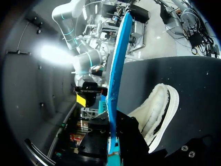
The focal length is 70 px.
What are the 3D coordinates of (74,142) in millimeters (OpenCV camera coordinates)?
(-1447, 2216, 1892)

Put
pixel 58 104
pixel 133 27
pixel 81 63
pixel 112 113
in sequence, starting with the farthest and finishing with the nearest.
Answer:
pixel 58 104, pixel 133 27, pixel 81 63, pixel 112 113

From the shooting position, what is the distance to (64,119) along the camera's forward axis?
286.6cm

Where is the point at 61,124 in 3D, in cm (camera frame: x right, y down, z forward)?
(-247.2, 189.1, 253.3)

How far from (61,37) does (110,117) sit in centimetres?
337.5

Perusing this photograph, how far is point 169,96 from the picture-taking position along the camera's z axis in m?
0.121

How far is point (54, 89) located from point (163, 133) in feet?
12.103

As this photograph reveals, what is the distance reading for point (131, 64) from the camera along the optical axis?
454mm

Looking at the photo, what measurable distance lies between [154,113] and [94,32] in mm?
1909

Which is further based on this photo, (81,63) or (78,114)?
(78,114)

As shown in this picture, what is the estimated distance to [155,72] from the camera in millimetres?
228

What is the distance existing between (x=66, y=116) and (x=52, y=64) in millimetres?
2699

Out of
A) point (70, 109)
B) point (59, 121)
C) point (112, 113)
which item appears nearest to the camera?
point (112, 113)

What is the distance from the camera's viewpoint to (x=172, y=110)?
0.396 ft

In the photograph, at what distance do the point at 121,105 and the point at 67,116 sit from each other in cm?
392.2

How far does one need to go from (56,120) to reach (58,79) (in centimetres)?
198.1

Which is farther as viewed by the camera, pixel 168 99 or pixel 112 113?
pixel 168 99

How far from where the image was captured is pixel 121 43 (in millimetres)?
56

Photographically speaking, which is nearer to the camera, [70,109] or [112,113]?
[112,113]

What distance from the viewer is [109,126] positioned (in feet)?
0.250

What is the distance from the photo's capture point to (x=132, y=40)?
1.826 meters

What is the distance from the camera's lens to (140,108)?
18.5cm

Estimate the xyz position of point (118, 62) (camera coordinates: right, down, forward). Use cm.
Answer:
(0.5, -1.9, 6.0)
